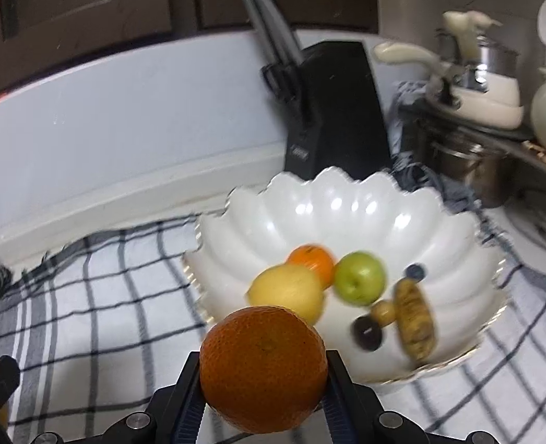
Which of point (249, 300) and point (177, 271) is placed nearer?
point (249, 300)

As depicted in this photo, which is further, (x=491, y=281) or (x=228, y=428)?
(x=491, y=281)

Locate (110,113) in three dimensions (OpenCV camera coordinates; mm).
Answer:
(-226, -163, 401)

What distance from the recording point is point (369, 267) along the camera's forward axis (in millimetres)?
266

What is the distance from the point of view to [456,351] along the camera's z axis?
179 mm

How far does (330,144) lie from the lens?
0.427m

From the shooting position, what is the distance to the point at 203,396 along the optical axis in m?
0.095

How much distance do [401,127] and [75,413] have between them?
61.5cm

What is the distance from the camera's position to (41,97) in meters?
0.340

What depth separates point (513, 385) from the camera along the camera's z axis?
7.72 inches

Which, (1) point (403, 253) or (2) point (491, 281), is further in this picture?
(1) point (403, 253)

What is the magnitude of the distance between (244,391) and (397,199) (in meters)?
0.329

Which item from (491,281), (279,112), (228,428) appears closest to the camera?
(228,428)

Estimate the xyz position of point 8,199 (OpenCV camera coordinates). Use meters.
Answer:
(-0.403, -0.055, 0.374)

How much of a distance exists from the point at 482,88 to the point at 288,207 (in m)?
0.354

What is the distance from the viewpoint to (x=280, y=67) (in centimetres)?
37.7

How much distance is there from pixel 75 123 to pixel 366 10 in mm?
572

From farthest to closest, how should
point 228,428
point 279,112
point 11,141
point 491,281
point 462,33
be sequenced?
point 279,112, point 11,141, point 462,33, point 491,281, point 228,428

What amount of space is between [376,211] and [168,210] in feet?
0.995

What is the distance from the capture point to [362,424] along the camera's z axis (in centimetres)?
6.7

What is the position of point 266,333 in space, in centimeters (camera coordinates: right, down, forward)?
(-0.2, 3.5, 9.8)

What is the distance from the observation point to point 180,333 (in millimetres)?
277

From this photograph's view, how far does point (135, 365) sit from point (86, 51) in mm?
427
